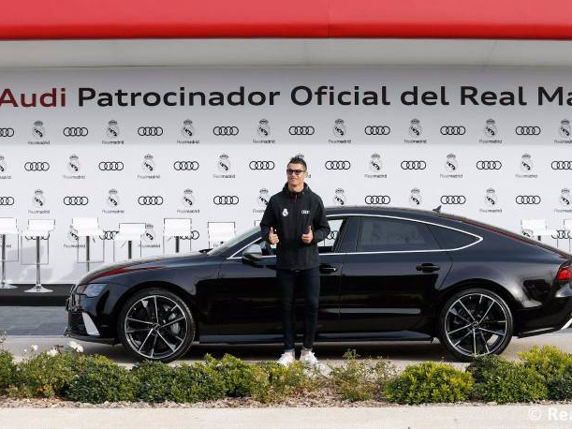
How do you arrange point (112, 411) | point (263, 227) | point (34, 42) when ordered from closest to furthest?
1. point (112, 411)
2. point (263, 227)
3. point (34, 42)

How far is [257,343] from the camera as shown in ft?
32.5

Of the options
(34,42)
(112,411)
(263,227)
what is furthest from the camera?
(34,42)

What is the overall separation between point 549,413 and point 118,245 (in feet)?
37.5

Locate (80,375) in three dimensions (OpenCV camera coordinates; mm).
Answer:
(-1437, 1126, 7731)

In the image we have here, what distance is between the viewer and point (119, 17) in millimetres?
15461

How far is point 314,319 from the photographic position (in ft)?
31.5

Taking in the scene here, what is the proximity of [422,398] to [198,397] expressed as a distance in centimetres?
153

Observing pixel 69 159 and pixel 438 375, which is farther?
pixel 69 159

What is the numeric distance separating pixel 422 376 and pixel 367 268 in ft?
8.29

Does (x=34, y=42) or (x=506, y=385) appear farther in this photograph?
(x=34, y=42)

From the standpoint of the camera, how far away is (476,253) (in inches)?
396

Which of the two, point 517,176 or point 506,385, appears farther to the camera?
point 517,176

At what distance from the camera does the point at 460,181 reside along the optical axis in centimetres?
1743

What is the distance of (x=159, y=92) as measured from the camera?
1746cm

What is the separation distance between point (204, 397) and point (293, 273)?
229 cm

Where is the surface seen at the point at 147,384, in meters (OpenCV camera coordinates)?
(-0.95, 1.17, 7.59)

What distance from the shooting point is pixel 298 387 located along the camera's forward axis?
777 cm

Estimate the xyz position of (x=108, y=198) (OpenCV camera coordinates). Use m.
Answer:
(-2.83, -0.26, 17.55)

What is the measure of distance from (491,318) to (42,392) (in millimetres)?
4197

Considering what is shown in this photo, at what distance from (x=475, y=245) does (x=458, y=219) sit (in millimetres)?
373

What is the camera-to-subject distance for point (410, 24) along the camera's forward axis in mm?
15279

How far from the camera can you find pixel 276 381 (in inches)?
301
